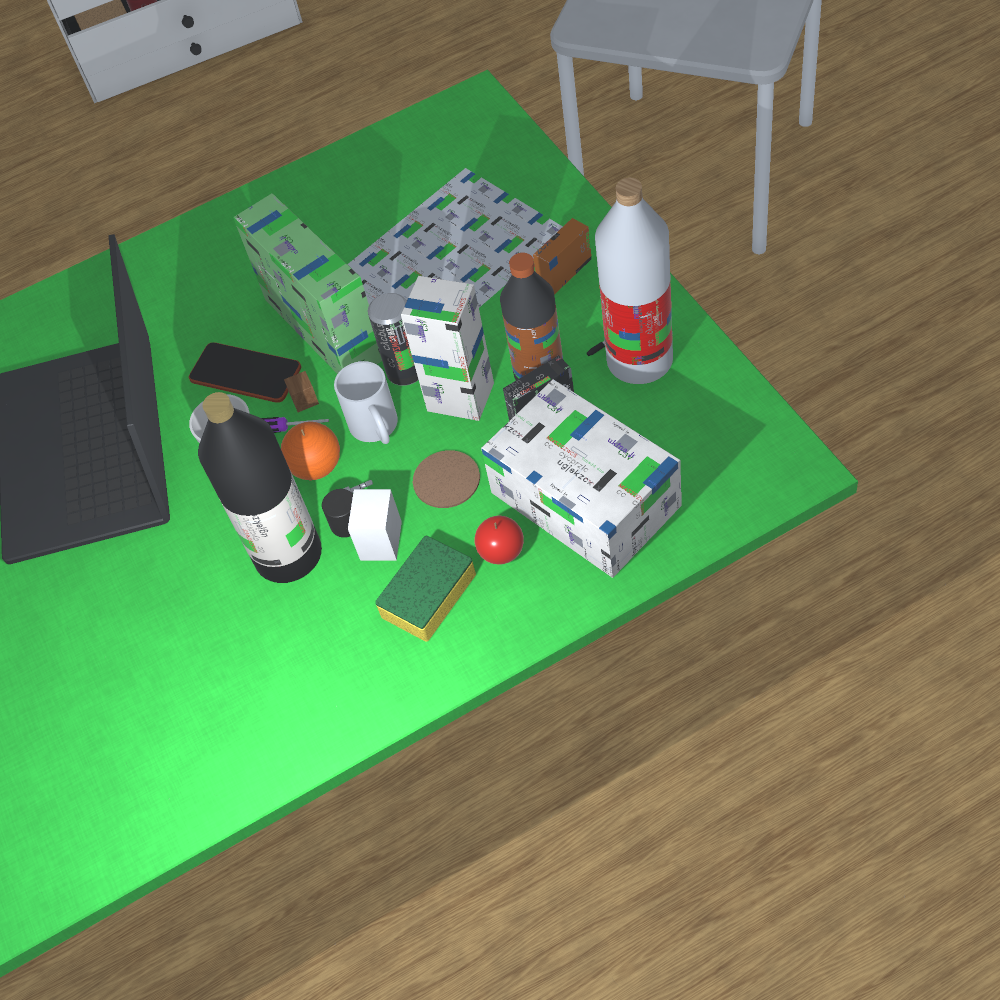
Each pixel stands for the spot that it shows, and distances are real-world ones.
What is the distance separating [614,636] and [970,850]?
65.7 centimetres

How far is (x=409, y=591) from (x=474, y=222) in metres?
0.639

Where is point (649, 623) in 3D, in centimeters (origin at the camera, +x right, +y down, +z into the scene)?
(25.6, 21.2, 242.1)

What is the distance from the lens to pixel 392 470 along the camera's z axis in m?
1.828

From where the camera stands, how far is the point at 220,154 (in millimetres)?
3214

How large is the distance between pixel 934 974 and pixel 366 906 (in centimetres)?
85.5

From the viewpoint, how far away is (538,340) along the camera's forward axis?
5.863ft

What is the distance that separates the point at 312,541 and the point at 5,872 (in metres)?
0.512

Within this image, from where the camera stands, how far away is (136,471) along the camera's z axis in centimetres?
186.2

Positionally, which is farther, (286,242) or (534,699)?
(534,699)

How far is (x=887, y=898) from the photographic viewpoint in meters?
2.118

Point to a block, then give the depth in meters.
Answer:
(375, 524), 1.696 meters

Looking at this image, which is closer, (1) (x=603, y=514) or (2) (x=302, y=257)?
(1) (x=603, y=514)

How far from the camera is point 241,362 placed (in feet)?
6.400

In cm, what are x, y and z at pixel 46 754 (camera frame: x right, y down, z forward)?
(-53.4, 29.9, 166.3)

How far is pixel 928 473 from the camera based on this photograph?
251.8 centimetres

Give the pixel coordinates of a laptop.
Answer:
[82,442]

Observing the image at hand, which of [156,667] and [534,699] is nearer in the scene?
[156,667]

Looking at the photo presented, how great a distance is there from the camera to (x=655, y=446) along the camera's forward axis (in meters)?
1.676
